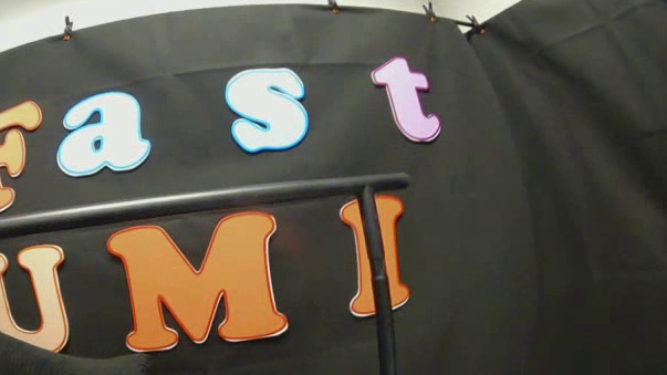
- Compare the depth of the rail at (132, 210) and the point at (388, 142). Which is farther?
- That would be the point at (388, 142).
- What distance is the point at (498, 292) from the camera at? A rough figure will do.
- I'd estimate 977 millimeters.
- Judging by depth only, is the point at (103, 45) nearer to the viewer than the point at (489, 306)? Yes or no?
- yes
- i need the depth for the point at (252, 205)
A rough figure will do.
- The point at (252, 205) sits about 293 millimeters away.
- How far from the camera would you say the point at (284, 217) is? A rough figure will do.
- About 800 millimeters from the camera.
